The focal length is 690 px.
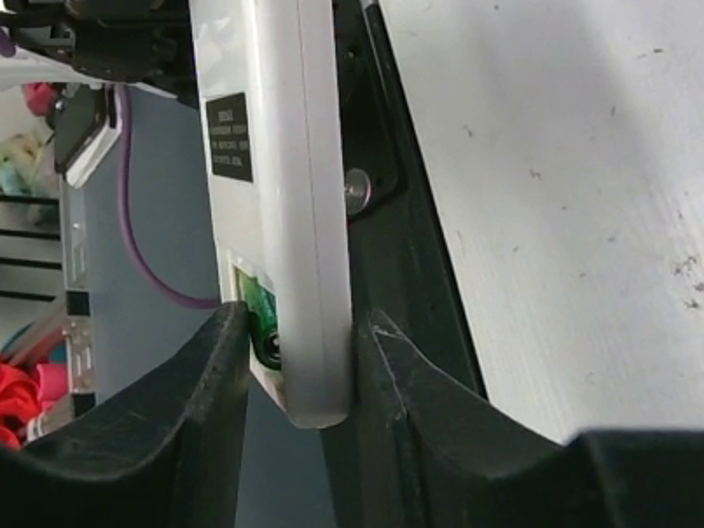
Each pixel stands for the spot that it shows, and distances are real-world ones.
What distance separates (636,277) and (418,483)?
267mm

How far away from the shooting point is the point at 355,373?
13.6 centimetres

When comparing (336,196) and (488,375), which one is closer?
(336,196)

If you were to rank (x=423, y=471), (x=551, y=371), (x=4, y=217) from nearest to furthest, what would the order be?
(x=423, y=471), (x=551, y=371), (x=4, y=217)

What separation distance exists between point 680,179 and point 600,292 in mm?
61

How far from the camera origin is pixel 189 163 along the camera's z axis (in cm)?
63.4

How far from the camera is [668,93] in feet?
1.003

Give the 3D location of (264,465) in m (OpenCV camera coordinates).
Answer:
(-0.064, 0.146, 0.503)

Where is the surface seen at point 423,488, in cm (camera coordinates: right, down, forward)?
(0.7, 2.2, 6.9)

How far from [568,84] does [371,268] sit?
6.37 inches

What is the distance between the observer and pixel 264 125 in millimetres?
124

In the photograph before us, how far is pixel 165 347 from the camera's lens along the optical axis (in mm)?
635

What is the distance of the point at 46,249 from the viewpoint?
2.255 m

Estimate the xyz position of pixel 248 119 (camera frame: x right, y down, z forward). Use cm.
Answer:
(-2.0, -2.7, 12.9)

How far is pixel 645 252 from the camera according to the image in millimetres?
308

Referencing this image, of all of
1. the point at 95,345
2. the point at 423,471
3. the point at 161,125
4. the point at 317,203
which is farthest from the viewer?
the point at 95,345

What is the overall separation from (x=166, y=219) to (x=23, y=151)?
199.3 centimetres

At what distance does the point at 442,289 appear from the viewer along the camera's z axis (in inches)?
15.44

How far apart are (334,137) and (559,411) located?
0.247 meters

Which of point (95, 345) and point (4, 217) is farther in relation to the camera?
point (4, 217)

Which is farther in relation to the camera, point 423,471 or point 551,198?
point 551,198

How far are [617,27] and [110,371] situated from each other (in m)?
0.596

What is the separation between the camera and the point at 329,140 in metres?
0.126
